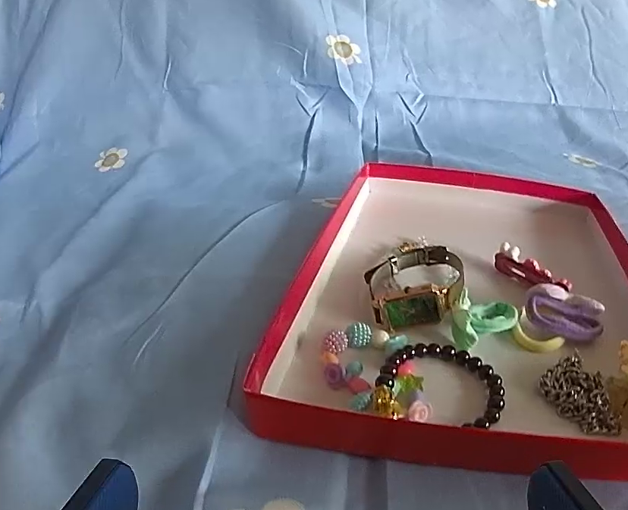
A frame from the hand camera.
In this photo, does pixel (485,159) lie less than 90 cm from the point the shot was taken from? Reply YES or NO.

YES

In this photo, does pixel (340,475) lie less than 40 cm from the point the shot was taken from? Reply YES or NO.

YES

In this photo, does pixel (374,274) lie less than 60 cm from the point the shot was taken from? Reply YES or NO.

YES

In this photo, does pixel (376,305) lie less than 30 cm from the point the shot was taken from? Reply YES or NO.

YES

